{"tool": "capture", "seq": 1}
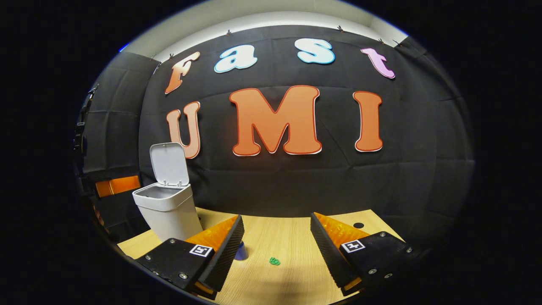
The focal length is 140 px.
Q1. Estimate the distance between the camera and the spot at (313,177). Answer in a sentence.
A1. From where the picture was taken, the spot at (313,177) is about 54.3 centimeters away.

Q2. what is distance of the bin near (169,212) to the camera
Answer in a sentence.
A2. Measured from the camera, the bin near (169,212) is 29.3 centimeters away.

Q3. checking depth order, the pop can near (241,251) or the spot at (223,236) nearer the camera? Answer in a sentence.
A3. Measured from the camera, the closer of the pop can near (241,251) and the spot at (223,236) is the spot at (223,236).

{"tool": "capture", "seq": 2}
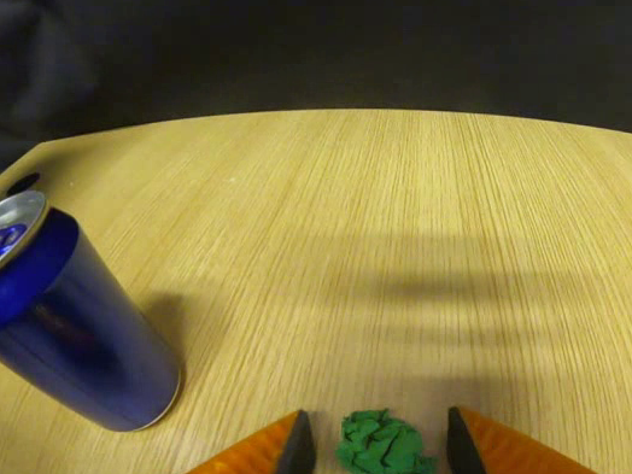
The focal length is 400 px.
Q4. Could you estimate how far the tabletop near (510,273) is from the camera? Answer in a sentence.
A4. The picture puts the tabletop near (510,273) at a depth of 19.5 centimeters.

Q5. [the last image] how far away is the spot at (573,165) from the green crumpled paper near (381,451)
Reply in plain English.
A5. Straight-line distance, the green crumpled paper near (381,451) to the spot at (573,165): 29.0 centimeters.

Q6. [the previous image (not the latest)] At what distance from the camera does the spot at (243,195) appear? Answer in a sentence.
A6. From the lens, the spot at (243,195) is about 62.7 centimeters away.

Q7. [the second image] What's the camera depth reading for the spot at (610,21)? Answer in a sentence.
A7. The spot at (610,21) sits 20.8 centimeters from the camera.

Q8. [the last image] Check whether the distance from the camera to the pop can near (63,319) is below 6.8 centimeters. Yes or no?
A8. no

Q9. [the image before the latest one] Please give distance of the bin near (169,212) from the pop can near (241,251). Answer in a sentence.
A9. The real-world distance between the bin near (169,212) and the pop can near (241,251) is approximately 26.8 centimeters.

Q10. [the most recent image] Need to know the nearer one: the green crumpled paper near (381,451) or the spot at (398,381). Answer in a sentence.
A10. Between the green crumpled paper near (381,451) and the spot at (398,381), the one that comes first in depth is the green crumpled paper near (381,451).

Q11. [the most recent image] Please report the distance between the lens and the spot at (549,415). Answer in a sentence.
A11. The distance between the lens and the spot at (549,415) is 12.9 centimeters.

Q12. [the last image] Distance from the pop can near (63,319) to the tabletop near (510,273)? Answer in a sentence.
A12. The tabletop near (510,273) and the pop can near (63,319) are 21.2 centimeters apart.

